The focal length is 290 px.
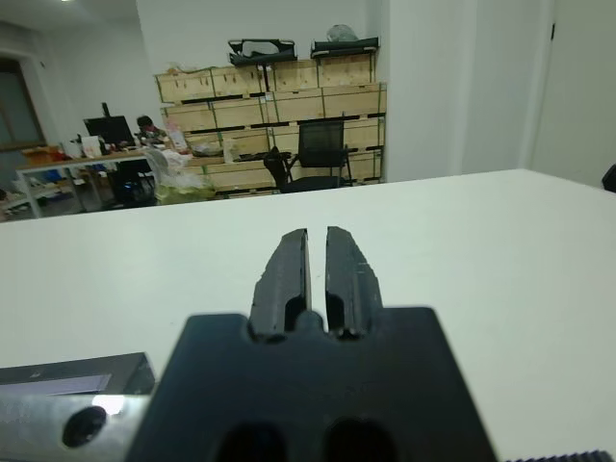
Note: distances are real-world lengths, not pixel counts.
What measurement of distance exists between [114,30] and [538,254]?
5312 mm

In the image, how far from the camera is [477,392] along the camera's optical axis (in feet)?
0.556

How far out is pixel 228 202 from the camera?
65.2cm

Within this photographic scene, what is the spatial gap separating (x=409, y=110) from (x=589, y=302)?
2883 mm

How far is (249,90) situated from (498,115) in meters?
2.513

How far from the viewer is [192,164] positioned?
2958 millimetres

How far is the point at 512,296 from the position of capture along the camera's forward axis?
0.249m

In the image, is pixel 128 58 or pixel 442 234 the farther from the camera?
pixel 128 58

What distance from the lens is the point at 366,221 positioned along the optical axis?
0.458m

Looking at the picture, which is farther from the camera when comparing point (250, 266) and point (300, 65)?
point (300, 65)

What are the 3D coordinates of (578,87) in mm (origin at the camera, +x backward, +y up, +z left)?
(-2215, 1280, -2089)

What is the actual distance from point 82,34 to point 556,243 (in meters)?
5.622

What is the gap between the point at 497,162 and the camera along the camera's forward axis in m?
2.807

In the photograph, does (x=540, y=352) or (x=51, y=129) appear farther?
(x=51, y=129)

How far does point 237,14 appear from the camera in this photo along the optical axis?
2912 millimetres

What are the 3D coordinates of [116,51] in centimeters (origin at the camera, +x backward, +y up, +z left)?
(-377.4, 263.5, 271.3)

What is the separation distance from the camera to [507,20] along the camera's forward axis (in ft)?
7.752

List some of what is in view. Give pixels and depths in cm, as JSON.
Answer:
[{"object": "closed box", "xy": [72, 375], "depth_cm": 17.1}]
